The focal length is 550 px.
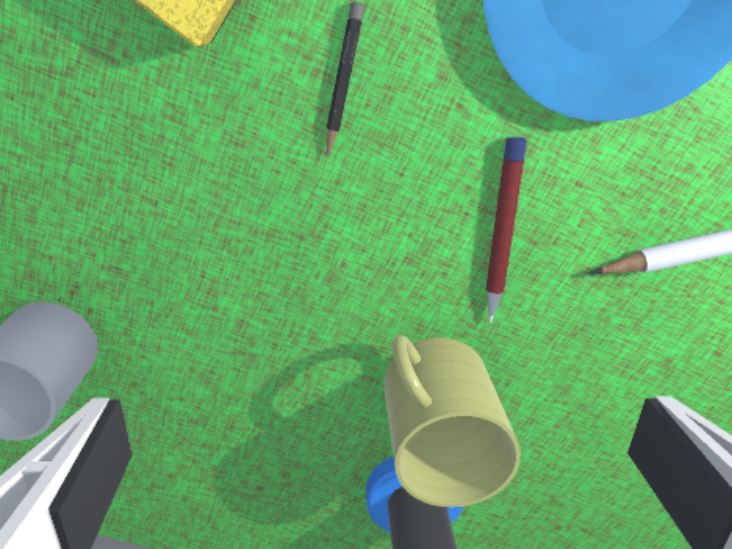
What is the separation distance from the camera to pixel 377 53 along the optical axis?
0.356 m

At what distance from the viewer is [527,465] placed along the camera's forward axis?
0.509 meters

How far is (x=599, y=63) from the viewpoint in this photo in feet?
1.184

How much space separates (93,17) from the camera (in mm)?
337

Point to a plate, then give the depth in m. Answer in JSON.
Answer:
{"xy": [626, 5], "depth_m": 0.350}

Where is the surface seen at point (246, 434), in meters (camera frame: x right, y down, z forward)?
(-0.107, 0.141, 0.478)

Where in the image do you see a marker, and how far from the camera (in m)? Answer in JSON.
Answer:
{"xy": [504, 219], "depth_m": 0.393}

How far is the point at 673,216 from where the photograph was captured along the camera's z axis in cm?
41.4

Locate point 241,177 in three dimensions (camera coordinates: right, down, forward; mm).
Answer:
(-88, -68, 383)

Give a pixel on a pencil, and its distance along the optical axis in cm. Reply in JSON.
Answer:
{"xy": [344, 72], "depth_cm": 35.2}

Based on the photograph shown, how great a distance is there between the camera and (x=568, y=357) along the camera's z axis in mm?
461

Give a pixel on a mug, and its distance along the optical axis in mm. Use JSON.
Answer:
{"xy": [449, 444], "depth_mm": 450}

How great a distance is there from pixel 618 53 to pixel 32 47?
37.0cm

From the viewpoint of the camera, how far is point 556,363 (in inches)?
18.23

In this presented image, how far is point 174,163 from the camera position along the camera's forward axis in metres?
0.376
